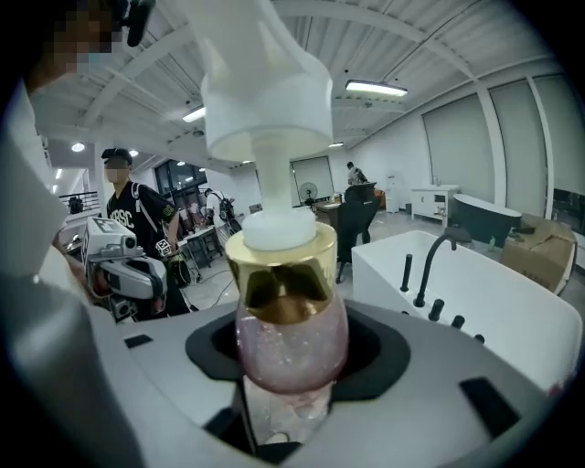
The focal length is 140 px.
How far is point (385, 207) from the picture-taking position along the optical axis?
4.173 meters

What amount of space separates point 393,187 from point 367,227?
3244 mm

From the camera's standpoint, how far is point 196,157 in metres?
3.217

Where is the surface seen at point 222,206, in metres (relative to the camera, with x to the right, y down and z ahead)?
(-1.341, -0.535, 2.384)

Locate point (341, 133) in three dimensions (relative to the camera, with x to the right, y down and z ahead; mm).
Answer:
(1559, -3365, 3889)

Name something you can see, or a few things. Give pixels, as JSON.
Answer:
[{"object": "pink bottle", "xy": [291, 340]}]

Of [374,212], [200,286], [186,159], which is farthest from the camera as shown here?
[186,159]

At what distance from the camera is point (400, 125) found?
257.0 centimetres

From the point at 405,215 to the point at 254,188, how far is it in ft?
18.987

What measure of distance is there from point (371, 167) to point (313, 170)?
2384mm

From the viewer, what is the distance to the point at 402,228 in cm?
252.8

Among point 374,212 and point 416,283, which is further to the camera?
point 374,212

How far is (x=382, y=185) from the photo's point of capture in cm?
413.7

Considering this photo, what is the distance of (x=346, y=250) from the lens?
1403 mm

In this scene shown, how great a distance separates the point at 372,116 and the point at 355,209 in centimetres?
387.0

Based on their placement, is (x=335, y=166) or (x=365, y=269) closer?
(x=365, y=269)

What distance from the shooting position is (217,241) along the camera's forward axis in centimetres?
353.3

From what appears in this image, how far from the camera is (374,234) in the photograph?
2.672 meters
